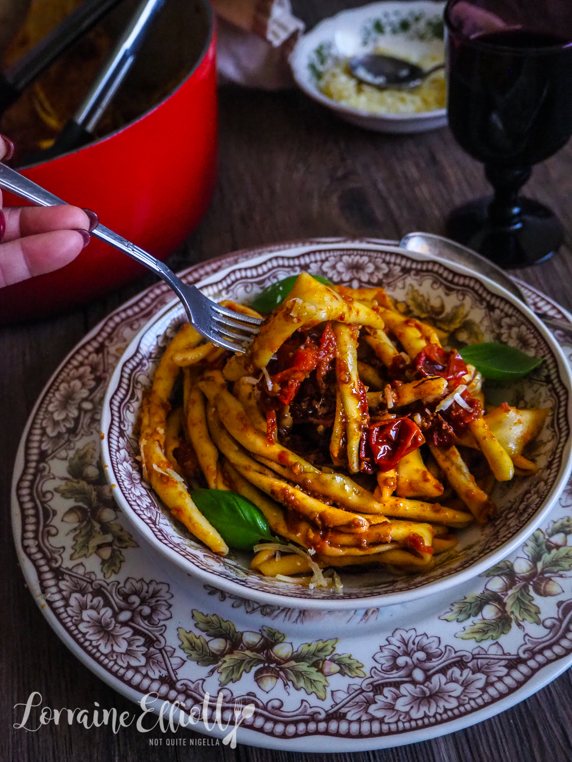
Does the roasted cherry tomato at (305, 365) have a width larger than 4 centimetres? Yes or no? No.
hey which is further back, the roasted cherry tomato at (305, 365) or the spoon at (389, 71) The spoon.
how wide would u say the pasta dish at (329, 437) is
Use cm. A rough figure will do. 17 centimetres.
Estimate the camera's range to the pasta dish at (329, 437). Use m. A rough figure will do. 0.47 metres.
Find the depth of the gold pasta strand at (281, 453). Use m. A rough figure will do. 0.45 metres.
